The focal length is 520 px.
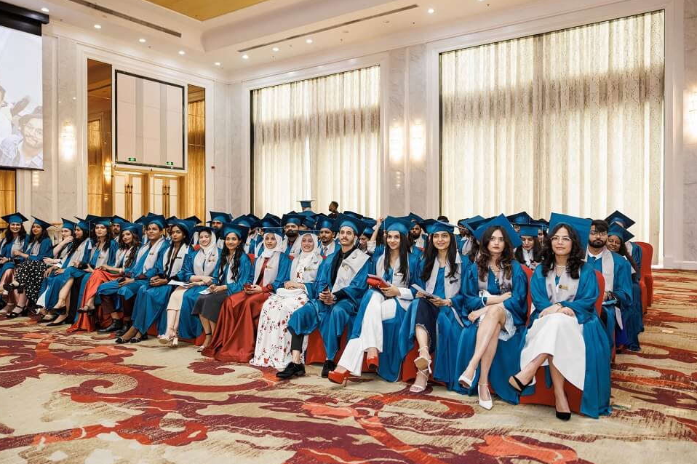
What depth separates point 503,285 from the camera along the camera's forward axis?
4.09m

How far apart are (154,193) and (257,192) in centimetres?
295

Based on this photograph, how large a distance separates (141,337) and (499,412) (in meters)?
3.97

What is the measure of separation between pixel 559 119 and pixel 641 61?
1761 mm

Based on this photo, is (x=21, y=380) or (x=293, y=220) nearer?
(x=21, y=380)

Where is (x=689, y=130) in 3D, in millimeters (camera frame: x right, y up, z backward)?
(6222, 1854, -9628)

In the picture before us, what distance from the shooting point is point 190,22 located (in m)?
13.2

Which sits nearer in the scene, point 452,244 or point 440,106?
point 452,244

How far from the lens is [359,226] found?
5.01 metres

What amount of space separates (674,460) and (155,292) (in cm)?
489

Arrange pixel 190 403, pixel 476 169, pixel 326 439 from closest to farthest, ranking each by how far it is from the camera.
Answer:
pixel 326 439 → pixel 190 403 → pixel 476 169

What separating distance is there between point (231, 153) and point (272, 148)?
148 cm

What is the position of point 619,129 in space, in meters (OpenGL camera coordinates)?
(5.33, 2.01, -10.35)

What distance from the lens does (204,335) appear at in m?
5.46

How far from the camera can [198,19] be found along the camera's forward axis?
1309 cm

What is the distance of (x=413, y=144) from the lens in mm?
12629

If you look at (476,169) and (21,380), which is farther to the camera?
(476,169)

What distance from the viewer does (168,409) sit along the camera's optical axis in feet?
11.6

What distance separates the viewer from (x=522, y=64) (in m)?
11.3

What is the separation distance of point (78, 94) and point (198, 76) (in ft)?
11.9

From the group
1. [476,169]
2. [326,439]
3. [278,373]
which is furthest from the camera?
[476,169]

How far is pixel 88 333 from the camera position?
20.1ft

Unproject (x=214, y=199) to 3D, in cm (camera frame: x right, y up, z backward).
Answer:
(-402, 97, -1566)
